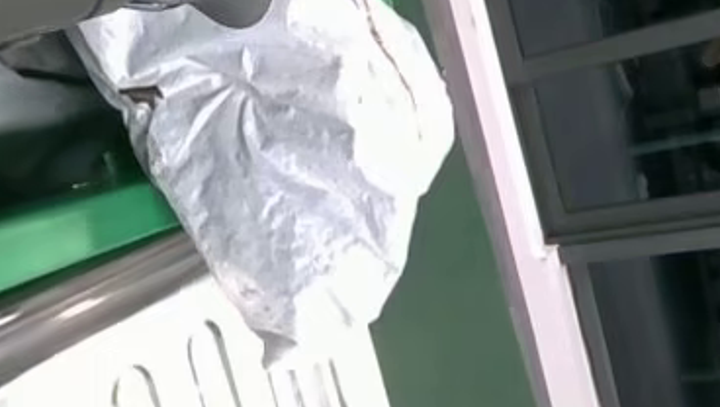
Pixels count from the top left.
Input: dist the surface at (280,208) to the surface at (159,132) in centimeters?
Output: About 4.1 centimeters
Input: Find the depth of the surface at (159,132). [centimeters]
Output: About 23.8 centimeters
Input: What's the spatial distance between the surface at (380,259) and the surface at (292,87) in centimeters?
Output: About 5.8 centimeters
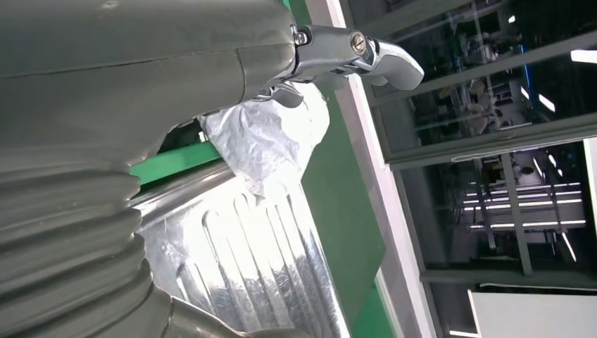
Input: dist the surface at (191,298) to the surface at (242,117) in centimeters?
Output: About 15.0 centimeters
Input: Find the depth of the surface at (253,148). [centimeters]
Output: About 23.5 centimeters
Input: What's the spatial distance between the surface at (556,315) and the surface at (264,111) in centimeters?
Output: About 360.9 centimeters
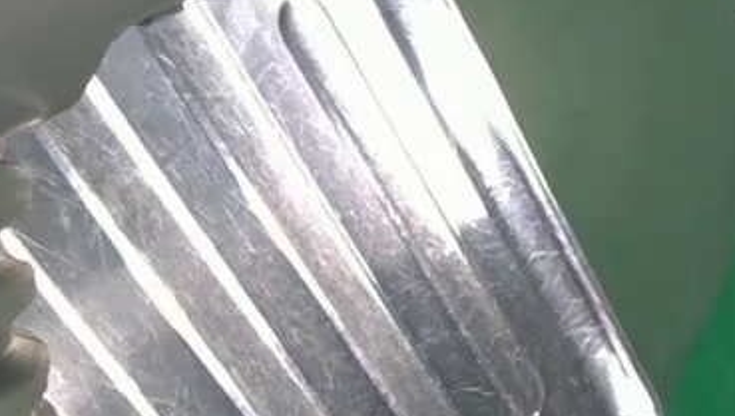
Input: dist the surface at (498,170) to the surface at (624,409) in centimeters?
Output: About 13.1 centimeters
Input: Find the depth of the surface at (624,409). [centimeters]
Output: About 38.8 centimeters
Input: What's the spatial distance between the surface at (136,56) and the surface at (588,357) in centimeters?
Output: About 23.5 centimeters
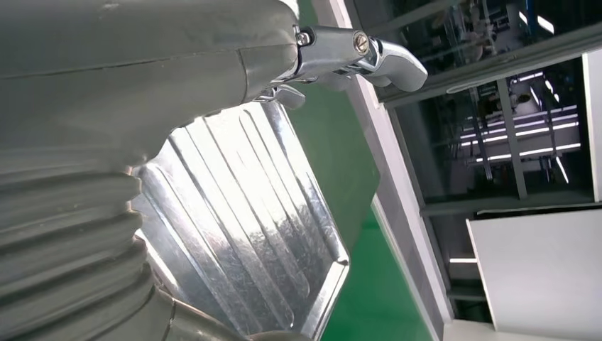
Input: dist the surface at (499,69) to the surface at (597,214) in centimeters?
Output: About 148.7 centimeters
Input: Find the depth of the surface at (499,69). [centimeters]
Output: About 253.8 centimeters
